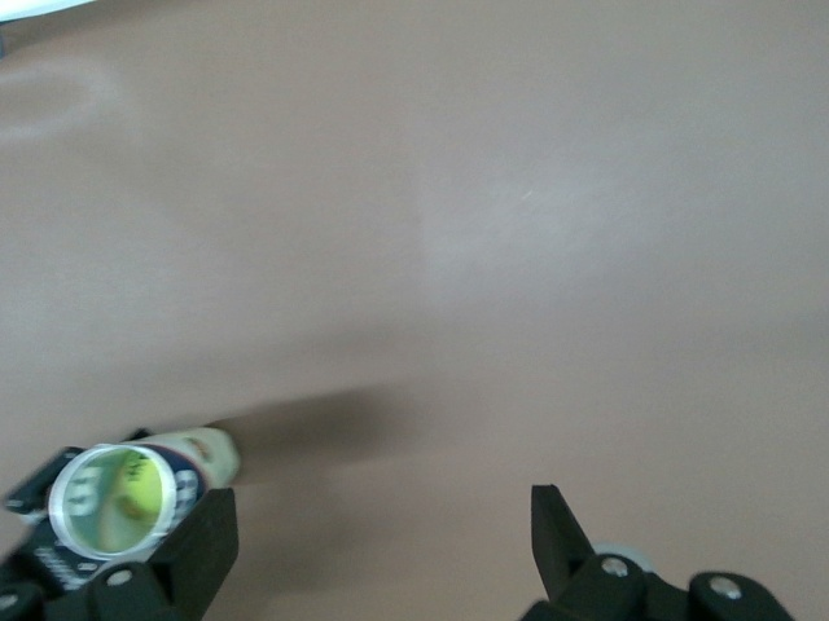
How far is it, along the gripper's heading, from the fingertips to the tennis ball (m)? roughly 0.225 m
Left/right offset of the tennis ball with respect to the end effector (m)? 0.209 m left
